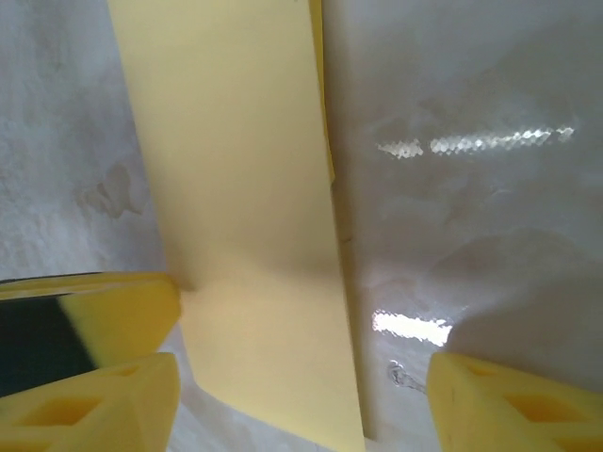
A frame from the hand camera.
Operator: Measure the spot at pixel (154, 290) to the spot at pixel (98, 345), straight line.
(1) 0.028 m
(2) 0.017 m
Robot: 1
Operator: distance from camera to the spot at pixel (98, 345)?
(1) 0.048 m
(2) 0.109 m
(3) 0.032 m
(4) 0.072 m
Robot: 2
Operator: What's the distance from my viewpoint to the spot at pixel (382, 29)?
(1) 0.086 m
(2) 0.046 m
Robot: 1
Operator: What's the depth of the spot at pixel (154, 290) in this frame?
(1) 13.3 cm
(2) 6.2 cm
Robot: 1
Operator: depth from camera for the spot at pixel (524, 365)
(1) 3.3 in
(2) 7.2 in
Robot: 1
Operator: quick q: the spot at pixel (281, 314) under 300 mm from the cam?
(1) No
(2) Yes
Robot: 2
